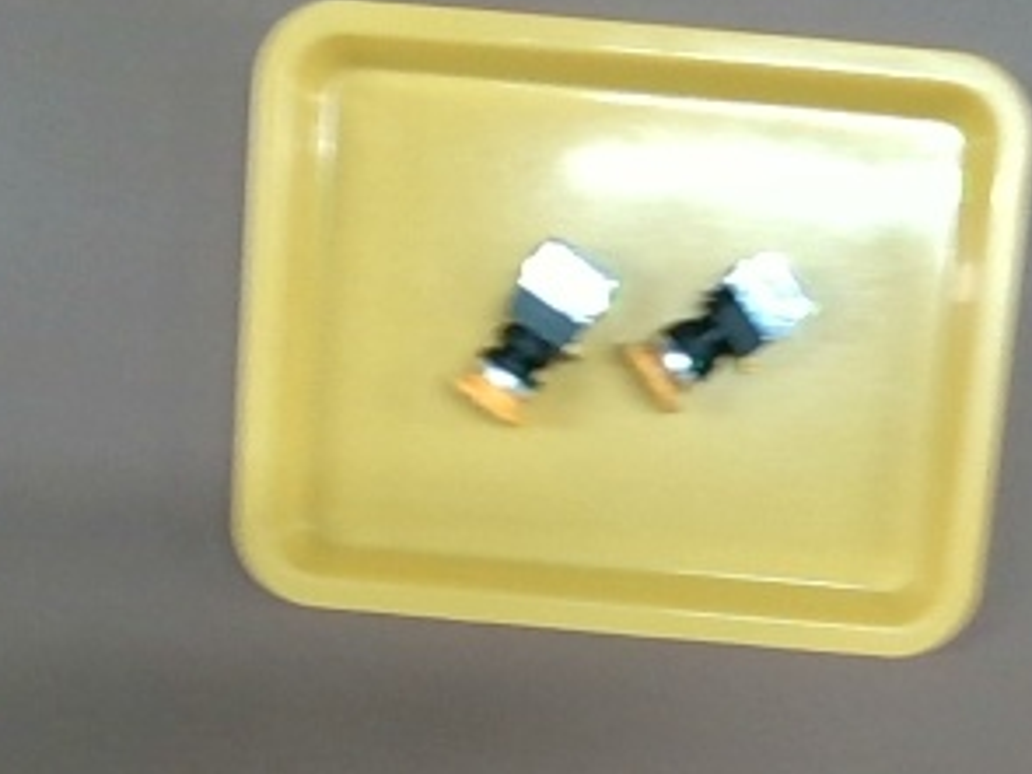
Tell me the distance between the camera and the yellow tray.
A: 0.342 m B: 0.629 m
B: 0.629 m

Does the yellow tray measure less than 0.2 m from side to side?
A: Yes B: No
B: No

